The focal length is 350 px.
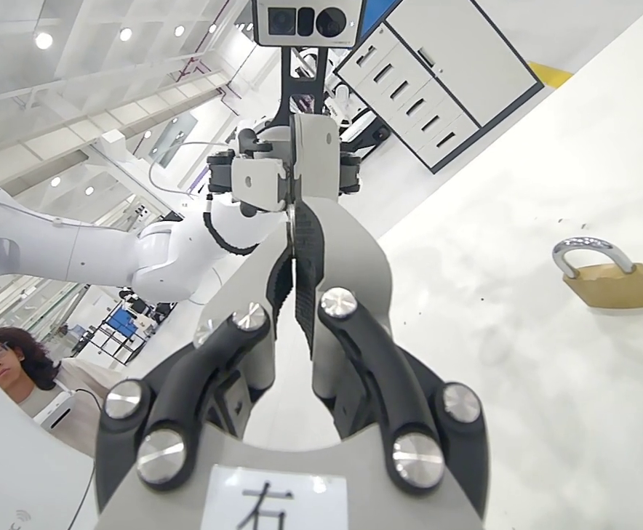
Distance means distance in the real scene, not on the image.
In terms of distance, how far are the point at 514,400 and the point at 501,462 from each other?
40mm

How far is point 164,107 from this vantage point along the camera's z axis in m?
4.90

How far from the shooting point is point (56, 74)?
11.530 ft

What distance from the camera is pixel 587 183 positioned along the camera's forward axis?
12.01 inches

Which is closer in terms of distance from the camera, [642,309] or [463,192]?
[642,309]

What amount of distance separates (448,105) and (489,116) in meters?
0.22

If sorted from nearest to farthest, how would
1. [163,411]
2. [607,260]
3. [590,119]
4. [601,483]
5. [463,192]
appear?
[163,411] → [601,483] → [607,260] → [590,119] → [463,192]

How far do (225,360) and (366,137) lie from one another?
3065mm

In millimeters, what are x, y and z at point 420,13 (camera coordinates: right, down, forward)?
(487, -1180, 1516)

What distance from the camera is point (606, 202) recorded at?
279mm

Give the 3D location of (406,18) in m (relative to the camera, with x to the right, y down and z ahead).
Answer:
(0.431, -1.169, 1.534)

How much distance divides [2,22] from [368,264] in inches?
177.87

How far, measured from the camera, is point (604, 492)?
0.18 meters

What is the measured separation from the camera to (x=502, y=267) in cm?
33.1

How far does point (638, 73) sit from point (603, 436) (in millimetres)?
343

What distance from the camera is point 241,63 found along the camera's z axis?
4.90 metres

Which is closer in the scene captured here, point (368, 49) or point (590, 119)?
point (590, 119)

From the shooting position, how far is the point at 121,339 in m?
4.28

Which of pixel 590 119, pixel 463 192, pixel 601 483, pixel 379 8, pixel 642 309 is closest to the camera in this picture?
pixel 601 483

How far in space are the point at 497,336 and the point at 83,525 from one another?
1.315 feet

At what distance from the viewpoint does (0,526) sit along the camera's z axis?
0.26 m

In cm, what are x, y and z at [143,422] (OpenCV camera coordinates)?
(-3.5, 3.2, 7.1)

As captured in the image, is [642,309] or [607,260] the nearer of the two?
[642,309]
